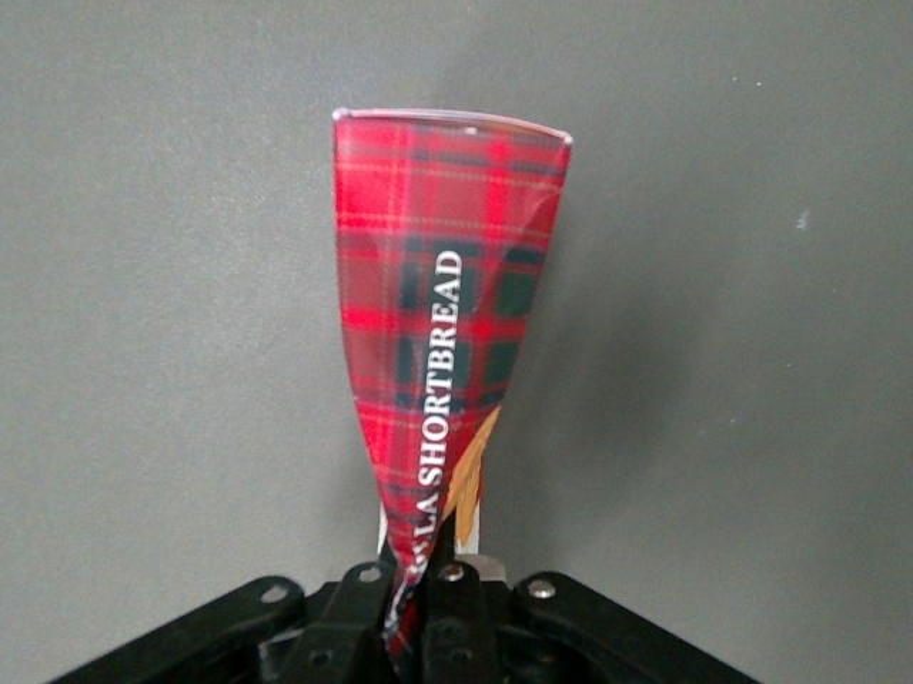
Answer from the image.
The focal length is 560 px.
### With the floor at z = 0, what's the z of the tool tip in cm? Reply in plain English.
The drop is 5.7 cm.

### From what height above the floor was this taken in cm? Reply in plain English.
The camera is at 20.7 cm.

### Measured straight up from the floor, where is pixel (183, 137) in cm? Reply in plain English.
Its height is 0.0 cm.

